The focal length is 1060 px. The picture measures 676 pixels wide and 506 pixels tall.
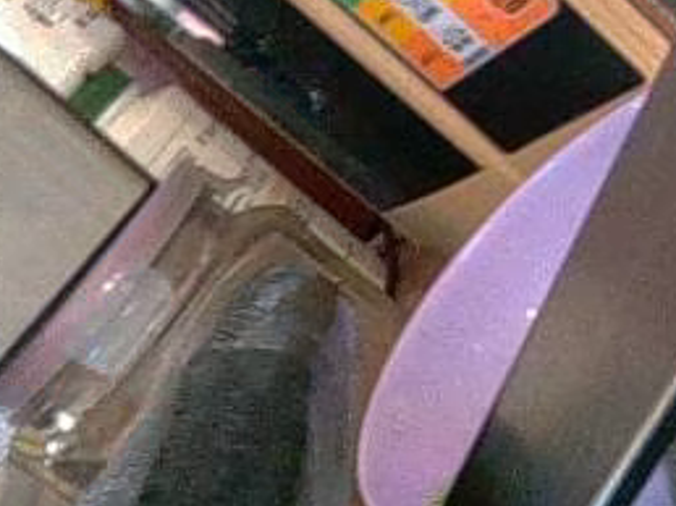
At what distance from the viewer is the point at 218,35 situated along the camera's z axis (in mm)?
419

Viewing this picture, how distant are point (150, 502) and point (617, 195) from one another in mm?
37

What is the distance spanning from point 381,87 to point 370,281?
3.23 inches

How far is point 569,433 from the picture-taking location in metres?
0.068

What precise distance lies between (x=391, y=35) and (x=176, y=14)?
125mm

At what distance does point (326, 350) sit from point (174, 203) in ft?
1.019

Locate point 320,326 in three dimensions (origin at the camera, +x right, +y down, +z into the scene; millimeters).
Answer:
(-1, 6, 86)

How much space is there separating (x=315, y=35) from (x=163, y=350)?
120 millimetres

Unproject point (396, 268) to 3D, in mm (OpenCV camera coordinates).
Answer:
(27, 7, 474)

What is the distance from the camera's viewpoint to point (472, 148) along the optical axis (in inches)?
14.43

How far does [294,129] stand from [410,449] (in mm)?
194

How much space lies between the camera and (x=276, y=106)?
436 mm

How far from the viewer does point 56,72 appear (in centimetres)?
56.0

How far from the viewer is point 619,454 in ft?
0.209

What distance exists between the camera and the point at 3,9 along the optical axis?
0.558 m

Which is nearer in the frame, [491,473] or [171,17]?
[491,473]

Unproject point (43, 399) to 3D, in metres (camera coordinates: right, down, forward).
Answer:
(-0.102, 0.051, 0.378)

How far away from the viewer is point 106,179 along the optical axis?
1.281 feet

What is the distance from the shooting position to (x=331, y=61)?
0.378m
